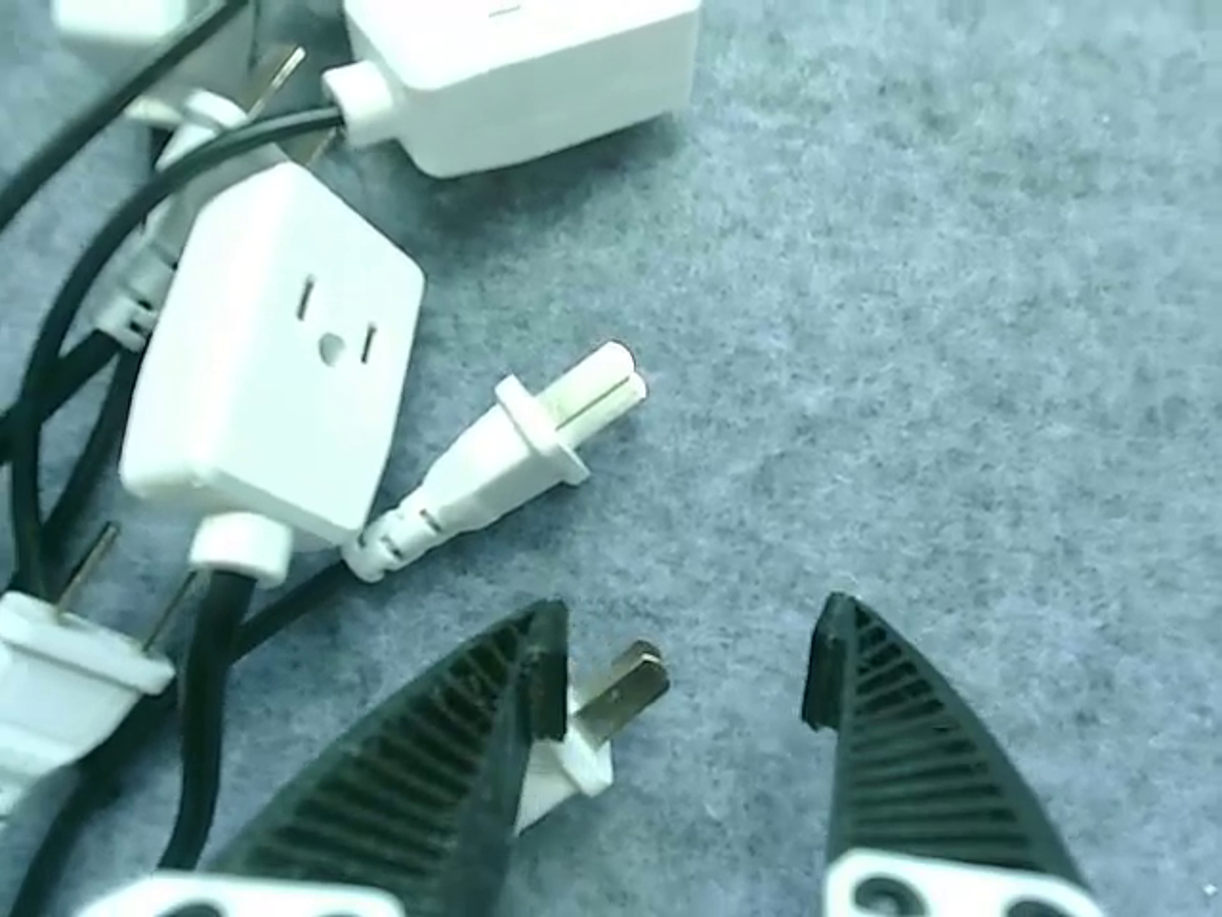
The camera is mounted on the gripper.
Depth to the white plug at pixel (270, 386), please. 10.9cm.
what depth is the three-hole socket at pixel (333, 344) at 12.0cm.
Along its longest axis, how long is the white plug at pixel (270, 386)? 5.3cm.
